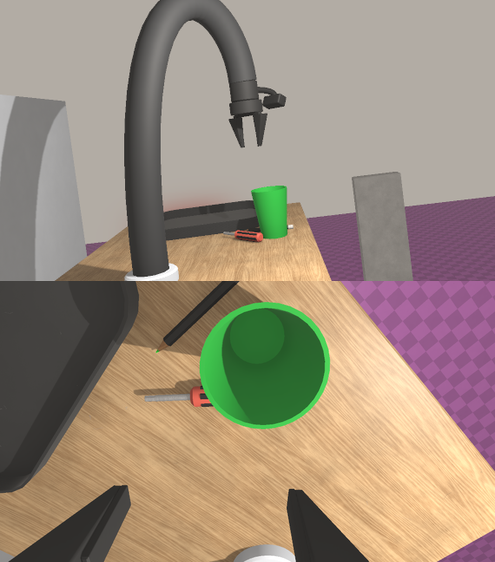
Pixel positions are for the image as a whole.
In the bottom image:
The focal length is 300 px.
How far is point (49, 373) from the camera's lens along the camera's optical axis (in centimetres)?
28.3

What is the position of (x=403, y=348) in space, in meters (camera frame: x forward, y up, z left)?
(1.230, 0.295, -0.631)

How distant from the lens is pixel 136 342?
0.901ft

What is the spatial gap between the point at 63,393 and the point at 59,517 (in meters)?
0.170

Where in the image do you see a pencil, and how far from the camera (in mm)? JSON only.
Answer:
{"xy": [197, 314], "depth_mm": 256}

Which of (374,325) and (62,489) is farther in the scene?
(62,489)

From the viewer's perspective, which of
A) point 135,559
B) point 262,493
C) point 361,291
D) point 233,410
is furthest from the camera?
point 361,291

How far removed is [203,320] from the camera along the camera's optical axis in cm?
26.7

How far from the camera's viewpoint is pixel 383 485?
35.4cm

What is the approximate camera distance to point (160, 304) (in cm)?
26.0

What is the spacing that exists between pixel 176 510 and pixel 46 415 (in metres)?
0.174

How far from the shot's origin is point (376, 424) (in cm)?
31.8

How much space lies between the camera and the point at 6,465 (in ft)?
1.078

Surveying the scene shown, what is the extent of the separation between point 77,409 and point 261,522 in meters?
0.243

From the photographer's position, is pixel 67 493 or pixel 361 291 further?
pixel 361 291

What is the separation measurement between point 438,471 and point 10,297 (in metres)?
0.455

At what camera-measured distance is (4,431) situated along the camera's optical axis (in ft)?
1.016

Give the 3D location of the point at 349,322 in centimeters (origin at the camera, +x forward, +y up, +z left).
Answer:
(26.9, 8.8, -9.0)

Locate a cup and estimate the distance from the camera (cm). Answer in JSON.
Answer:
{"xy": [264, 365], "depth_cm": 27.5}
